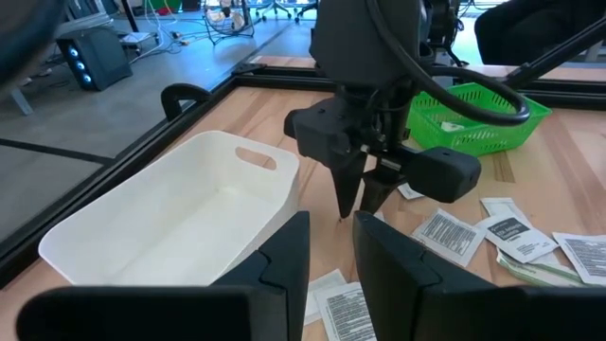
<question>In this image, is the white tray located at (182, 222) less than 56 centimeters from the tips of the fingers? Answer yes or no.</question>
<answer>Yes</answer>
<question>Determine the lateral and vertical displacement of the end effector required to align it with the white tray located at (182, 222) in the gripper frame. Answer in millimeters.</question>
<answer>Left 154 millimeters, then down 119 millimeters</answer>
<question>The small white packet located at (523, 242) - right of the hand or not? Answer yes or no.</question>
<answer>Yes</answer>
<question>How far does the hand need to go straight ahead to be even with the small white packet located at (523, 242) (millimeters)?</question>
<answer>164 millimeters</answer>
